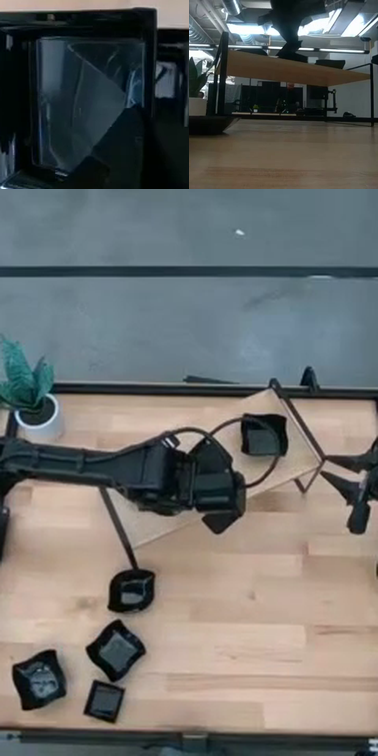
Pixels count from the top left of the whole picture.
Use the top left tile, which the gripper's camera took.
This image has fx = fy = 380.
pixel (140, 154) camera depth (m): 0.076
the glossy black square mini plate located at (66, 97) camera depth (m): 0.129
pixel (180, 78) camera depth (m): 0.122
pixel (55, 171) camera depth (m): 0.133
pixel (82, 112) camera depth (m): 0.127
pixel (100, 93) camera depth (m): 0.123
